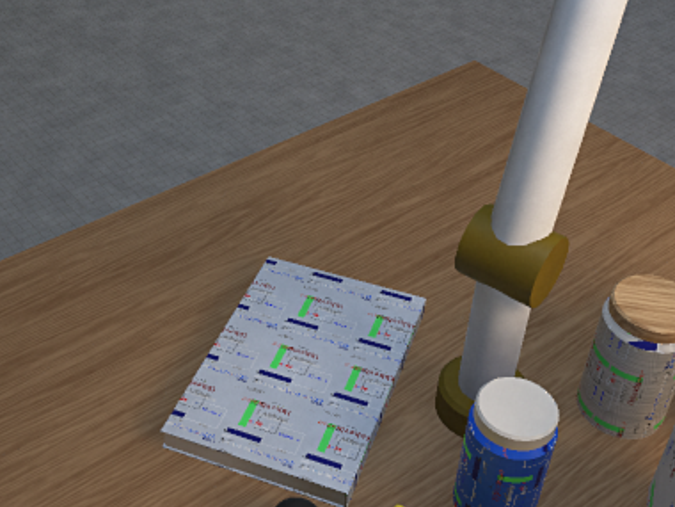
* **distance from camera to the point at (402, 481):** 30.8 inches.
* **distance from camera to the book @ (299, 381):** 32.7 inches.
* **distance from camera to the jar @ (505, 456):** 26.9 inches.
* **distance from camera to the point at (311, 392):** 32.3 inches.
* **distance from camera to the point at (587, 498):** 30.8 inches.
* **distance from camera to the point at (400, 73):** 106.4 inches.
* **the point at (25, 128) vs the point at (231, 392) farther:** The point at (25, 128).
